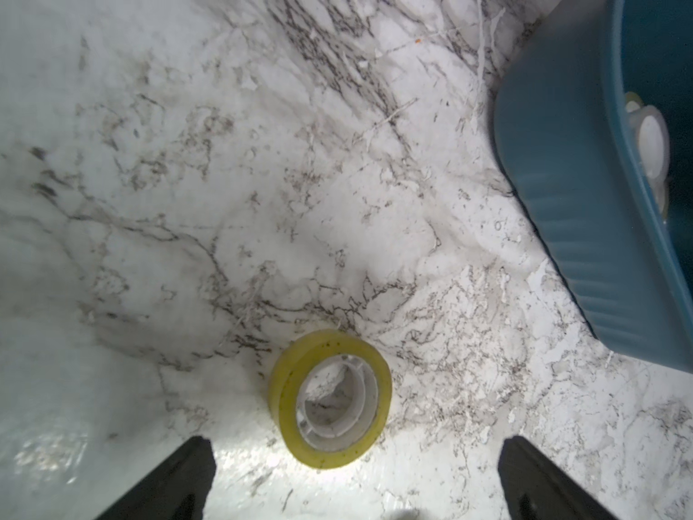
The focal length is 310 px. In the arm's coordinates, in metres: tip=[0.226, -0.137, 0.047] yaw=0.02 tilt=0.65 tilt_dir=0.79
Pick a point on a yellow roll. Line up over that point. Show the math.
Yellow roll: pixel (325, 451)
Spot straight below the gripper: (307, 402)
Error right in the picture ≈ 0.001 m
Error up in the picture ≈ -0.012 m
Picture right, in the arm's axes = (cos(yaw), sin(yaw)) = (cos(0.02), sin(0.02)) = (1.000, 0.020)
Picture up, in the arm's axes = (-sin(yaw), cos(yaw)) = (-0.020, 1.000)
Move = error right × picture right + error up × picture up = 0.001 × (1.000, 0.020) + (-0.012) × (-0.020, 1.000) = (0.001, -0.012) m
New position = tip + move = (0.226, -0.137) + (0.001, -0.012) = (0.227, -0.149) m
Length of the move = √(0.001² + (-0.012)²) = 0.012 m
Lined up before moving (within 0.02 m)? 0.012 < 0.02, so yes
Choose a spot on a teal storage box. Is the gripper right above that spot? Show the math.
Teal storage box: pixel (667, 282)
Spot straight below the gripper: (307, 402)
Error right in the picture ≈ 0.157 m
Error up in the picture ≈ 0.045 m
Picture right, in the arm's axes = (cos(yaw), sin(yaw)) = (cos(0.02), sin(0.02)) = (1.000, 0.020)
Picture up, in the arm's axes = (-sin(yaw), cos(yaw)) = (-0.020, 1.000)
Move = error right × picture right + error up × picture up = 0.157 × (1.000, 0.020) + 0.045 × (-0.020, 1.000) = (0.156, 0.048) m
New position = tip + move = (0.226, -0.137) + (0.156, 0.048) = (0.382, -0.089) m
Length of the move = √(0.156² + 0.048²) = 0.163 m
Lined up (within 0.02 m)? 0.163 ≥ 0.02, so no
